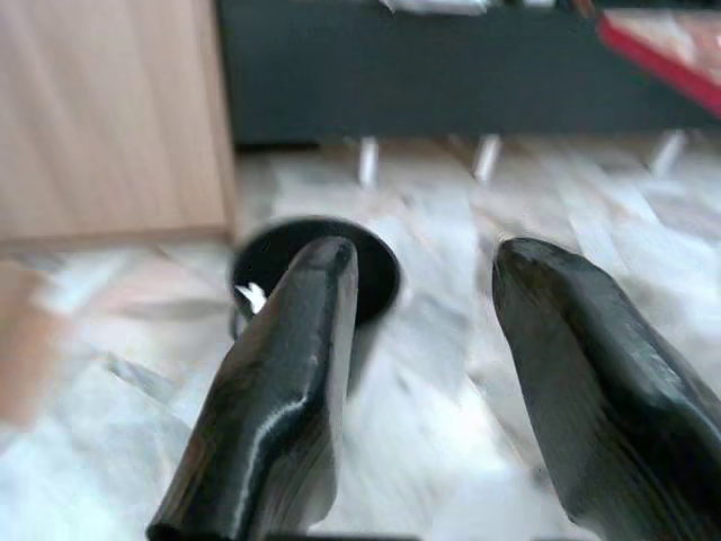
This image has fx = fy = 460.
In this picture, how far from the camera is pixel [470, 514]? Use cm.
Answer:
Approx. 75.6 cm.
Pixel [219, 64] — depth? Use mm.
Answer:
Approx. 870 mm.
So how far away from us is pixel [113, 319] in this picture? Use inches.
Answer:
Approx. 37.3 in.
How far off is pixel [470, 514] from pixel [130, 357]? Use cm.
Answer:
Approx. 69.2 cm.
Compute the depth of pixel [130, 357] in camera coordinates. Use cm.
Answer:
Approx. 89.2 cm.
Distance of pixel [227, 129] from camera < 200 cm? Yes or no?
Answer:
Yes.
